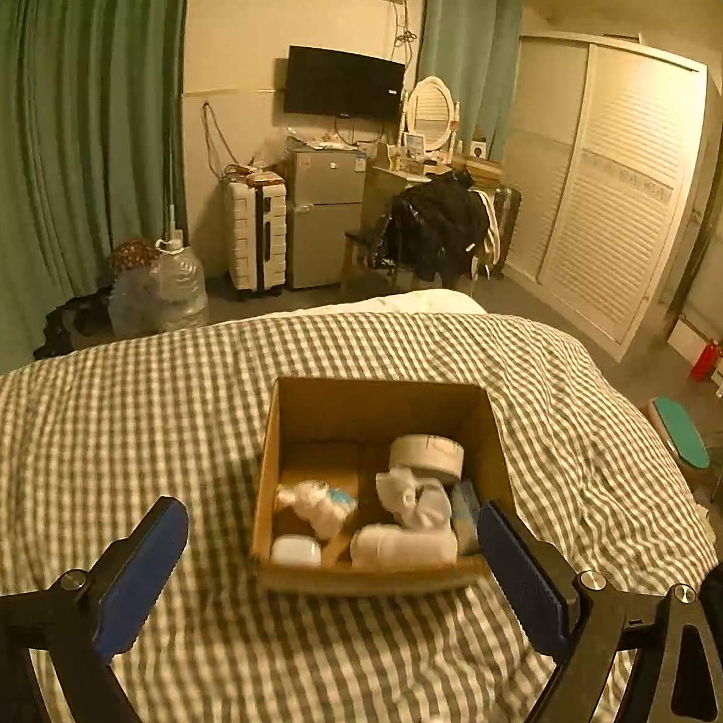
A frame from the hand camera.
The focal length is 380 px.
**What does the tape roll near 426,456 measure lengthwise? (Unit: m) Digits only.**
0.075

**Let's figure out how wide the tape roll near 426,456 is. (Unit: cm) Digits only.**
3.9

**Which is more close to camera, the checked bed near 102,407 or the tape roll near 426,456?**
tape roll

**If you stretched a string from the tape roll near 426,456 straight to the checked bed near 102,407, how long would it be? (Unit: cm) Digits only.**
40.8

